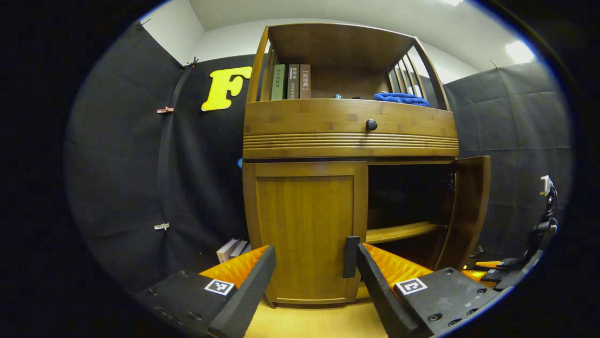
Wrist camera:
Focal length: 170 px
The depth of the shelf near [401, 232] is 38 centimeters.
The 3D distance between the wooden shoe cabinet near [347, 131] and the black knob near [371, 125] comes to 5 centimeters.
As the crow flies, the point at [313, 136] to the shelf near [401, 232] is 37 centimeters.
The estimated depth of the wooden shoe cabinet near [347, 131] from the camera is 34 centimeters.
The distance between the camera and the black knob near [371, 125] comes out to 32 centimeters.
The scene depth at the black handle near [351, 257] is 33 centimeters.
